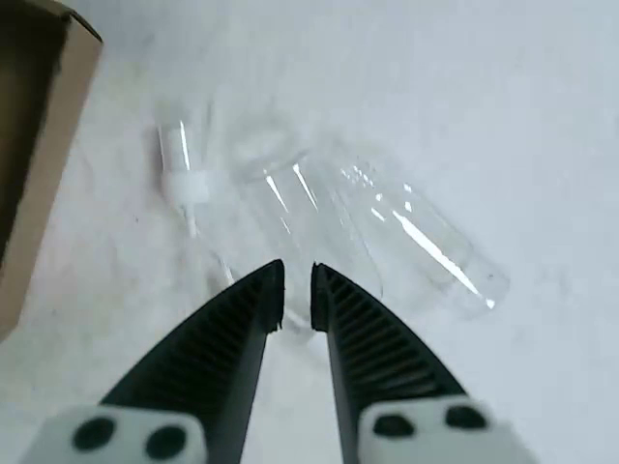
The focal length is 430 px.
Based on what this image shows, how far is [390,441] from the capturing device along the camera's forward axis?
0.242 ft

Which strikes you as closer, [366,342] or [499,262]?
[366,342]

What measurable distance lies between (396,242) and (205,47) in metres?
0.152

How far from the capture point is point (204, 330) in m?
0.105

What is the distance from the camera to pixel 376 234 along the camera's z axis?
0.259 meters

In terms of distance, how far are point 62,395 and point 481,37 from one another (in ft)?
1.039

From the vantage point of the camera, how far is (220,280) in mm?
245

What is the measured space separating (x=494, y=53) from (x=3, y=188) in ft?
0.920

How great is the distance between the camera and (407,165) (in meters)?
0.260

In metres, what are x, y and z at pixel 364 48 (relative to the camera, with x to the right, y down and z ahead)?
(0.025, -0.105, 0.249)

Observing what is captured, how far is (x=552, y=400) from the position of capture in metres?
0.298

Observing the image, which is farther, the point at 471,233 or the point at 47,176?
the point at 471,233

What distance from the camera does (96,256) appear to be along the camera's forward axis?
0.232 metres

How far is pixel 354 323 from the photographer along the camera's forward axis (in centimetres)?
11.1

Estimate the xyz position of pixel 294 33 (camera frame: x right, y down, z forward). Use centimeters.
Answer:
(-1.4, -11.0, 24.1)

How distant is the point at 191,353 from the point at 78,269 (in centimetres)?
16.6

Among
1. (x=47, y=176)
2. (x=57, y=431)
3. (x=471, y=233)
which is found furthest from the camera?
(x=471, y=233)

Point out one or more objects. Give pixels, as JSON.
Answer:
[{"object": "clear bottle", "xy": [406, 232]}]
